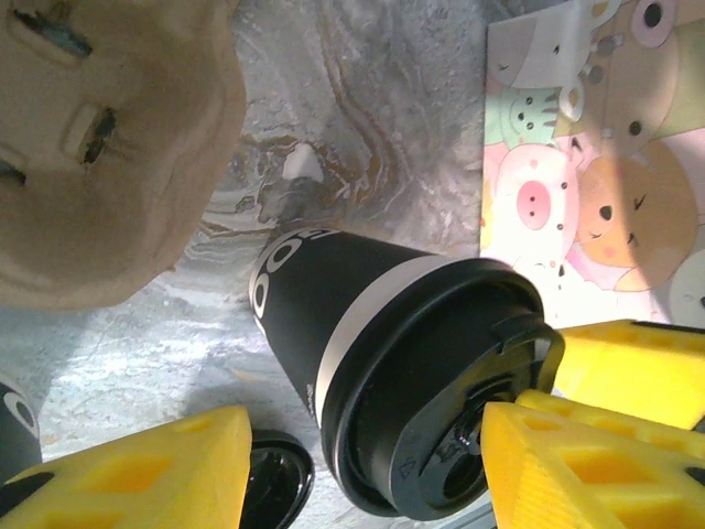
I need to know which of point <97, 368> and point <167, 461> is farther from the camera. point <97, 368>
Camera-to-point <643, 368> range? 15.0 cm
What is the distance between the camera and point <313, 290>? 15.2 cm
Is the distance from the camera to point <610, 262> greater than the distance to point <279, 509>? no
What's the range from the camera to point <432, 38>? 22.6 cm
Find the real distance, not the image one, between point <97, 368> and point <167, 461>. 14.3 cm
